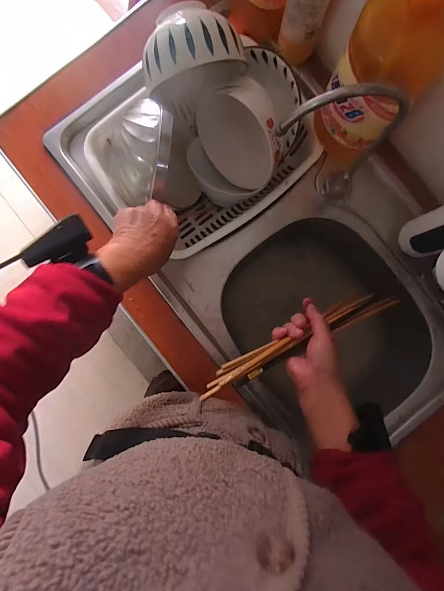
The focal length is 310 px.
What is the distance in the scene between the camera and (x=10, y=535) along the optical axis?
0.514 feet

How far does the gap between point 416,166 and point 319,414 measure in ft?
1.32

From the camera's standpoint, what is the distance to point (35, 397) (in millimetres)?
282

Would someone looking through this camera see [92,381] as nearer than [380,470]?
No

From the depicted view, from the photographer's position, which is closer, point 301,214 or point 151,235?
point 151,235

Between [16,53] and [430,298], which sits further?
[16,53]

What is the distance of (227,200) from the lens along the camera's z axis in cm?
50.0

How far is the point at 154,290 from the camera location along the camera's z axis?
49.5 centimetres

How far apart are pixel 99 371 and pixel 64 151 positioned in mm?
906

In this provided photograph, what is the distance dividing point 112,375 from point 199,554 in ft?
3.70

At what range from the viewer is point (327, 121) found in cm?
45.2

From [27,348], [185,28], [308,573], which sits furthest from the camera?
[185,28]

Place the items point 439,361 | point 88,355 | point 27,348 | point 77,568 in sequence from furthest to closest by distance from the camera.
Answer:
1. point 88,355
2. point 439,361
3. point 27,348
4. point 77,568

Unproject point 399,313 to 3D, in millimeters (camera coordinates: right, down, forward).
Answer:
(306, 31, 535)

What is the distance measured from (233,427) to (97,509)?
0.659 feet

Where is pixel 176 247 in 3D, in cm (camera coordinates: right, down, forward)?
(-8.2, -8.7, 55.9)

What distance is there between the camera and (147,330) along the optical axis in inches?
19.22

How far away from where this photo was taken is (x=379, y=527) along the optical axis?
0.941ft

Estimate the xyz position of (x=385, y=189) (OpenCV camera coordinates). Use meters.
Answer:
(0.261, -0.170, 0.497)

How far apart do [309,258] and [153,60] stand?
1.390 feet

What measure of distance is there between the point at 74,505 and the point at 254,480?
0.391 ft

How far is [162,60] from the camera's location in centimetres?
39.6

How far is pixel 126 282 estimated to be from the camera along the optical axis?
342 millimetres
